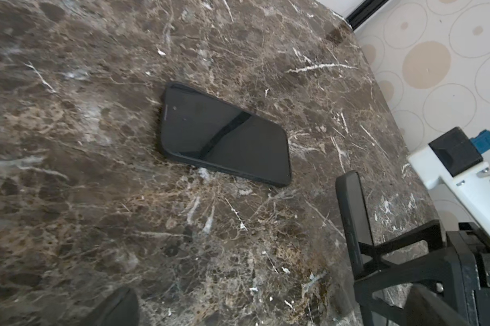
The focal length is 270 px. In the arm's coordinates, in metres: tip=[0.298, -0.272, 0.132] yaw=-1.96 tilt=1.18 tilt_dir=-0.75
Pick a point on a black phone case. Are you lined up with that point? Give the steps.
Black phone case: at (169, 153)
Going straight down, the gripper lands at: (141, 322)
Gap right in the picture ≈ -0.008 m (as if seen from straight overhead; perspective puts the point's pixel right of the landing spot)
Gap up in the picture ≈ 0.110 m
Picture right, in the arm's axes = (cos(yaw), sin(yaw)) = (cos(-1.96), sin(-1.96)) = (-0.379, -0.925)
Picture up, in the arm's axes = (-sin(yaw), cos(yaw)) = (0.925, -0.379)
Move = gap right × picture right + gap up × picture up = -0.008 × (-0.379, -0.925) + 0.110 × (0.925, -0.379) = (0.105, -0.034) m
New position = tip + move = (0.298, -0.272) + (0.105, -0.034) = (0.403, -0.306) m
Distance to move = √(0.105² + (-0.034)²) = 0.110 m
Lined up (within 0.02 m)? 0.110 ≥ 0.02, so no
